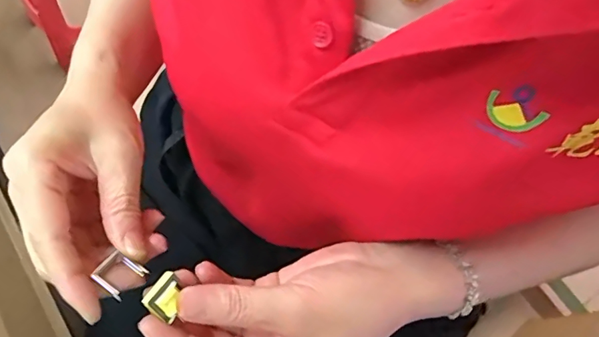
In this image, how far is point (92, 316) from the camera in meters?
0.226

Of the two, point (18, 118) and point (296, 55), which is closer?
point (296, 55)

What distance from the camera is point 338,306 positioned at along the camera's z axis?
0.245 meters

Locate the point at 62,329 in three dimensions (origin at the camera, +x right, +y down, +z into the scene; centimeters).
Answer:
(-45.4, 30.8, 88.5)

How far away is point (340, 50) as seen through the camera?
0.716 feet

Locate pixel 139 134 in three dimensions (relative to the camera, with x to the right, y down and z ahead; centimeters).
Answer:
(-9.1, -1.9, 26.6)

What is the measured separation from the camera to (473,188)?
0.232 metres

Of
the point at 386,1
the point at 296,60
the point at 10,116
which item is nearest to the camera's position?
the point at 386,1

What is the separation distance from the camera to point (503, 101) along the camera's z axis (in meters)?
0.214

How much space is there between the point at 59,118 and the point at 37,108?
3.344 feet

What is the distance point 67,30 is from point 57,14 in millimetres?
44

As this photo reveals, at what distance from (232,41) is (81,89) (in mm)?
91

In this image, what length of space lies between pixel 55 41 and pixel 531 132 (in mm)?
1055

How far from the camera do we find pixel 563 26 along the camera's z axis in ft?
0.555

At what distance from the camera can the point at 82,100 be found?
9.75 inches

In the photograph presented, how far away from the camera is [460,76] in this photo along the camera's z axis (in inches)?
8.29

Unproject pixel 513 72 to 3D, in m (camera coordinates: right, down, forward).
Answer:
(0.084, -0.038, 0.207)

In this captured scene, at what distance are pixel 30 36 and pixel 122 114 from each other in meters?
1.110

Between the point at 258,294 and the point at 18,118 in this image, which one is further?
the point at 18,118

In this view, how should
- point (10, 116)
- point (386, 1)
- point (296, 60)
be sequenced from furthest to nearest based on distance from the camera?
1. point (10, 116)
2. point (296, 60)
3. point (386, 1)

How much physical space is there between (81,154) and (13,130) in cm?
100.0

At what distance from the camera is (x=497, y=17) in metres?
0.178

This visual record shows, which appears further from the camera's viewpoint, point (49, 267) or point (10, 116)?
point (10, 116)
